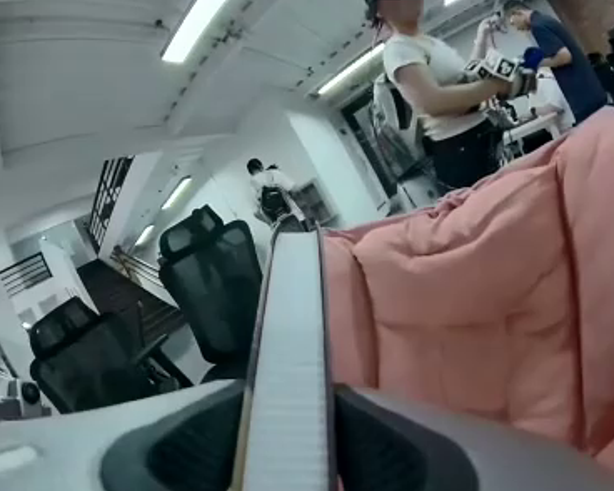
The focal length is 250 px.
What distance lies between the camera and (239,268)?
1.180 meters

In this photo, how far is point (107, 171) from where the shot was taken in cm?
392.8

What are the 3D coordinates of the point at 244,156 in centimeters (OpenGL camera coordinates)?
(-98.9, 144.4, -388.4)

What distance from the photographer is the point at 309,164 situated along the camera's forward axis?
3.509m

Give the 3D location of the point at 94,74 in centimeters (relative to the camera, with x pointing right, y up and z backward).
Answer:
(-178.4, 151.4, -153.3)

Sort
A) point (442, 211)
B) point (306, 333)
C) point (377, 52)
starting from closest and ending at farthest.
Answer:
point (306, 333) → point (442, 211) → point (377, 52)

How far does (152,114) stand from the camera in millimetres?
2562

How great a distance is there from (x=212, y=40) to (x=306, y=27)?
1.197 metres

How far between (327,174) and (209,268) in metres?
2.855

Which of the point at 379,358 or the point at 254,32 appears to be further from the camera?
the point at 254,32

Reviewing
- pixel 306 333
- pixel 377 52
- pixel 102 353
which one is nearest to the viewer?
pixel 306 333

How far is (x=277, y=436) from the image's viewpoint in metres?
0.071

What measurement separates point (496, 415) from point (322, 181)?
3.393 metres

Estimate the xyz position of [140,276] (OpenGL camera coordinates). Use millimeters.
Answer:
(-3603, -637, -4818)

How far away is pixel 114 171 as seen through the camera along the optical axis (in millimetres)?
3867

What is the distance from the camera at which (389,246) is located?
0.446 meters

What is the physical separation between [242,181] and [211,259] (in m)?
3.125

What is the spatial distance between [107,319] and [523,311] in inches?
57.00

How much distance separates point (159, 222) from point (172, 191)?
3.122 ft

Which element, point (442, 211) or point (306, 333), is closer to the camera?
point (306, 333)

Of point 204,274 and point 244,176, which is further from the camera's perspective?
point 244,176

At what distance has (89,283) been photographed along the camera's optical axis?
4.324 m

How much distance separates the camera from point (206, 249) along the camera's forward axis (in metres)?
1.179
